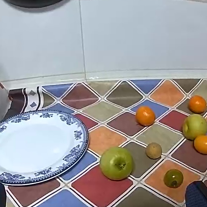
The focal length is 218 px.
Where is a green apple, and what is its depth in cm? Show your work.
Position in the image: (116, 163)
Edges: (99, 163), (133, 163)
Size in pixels = 133 - 99 = 34 px
Real size: about 5.0 cm
Depth = focal length * real size / size in pixels = 218 * 5.0 / 34 = 32.1 cm
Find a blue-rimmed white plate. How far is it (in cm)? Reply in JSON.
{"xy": [33, 146], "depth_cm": 39.8}
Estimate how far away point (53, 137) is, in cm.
41.5
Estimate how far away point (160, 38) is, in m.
0.498
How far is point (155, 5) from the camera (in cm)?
45.3
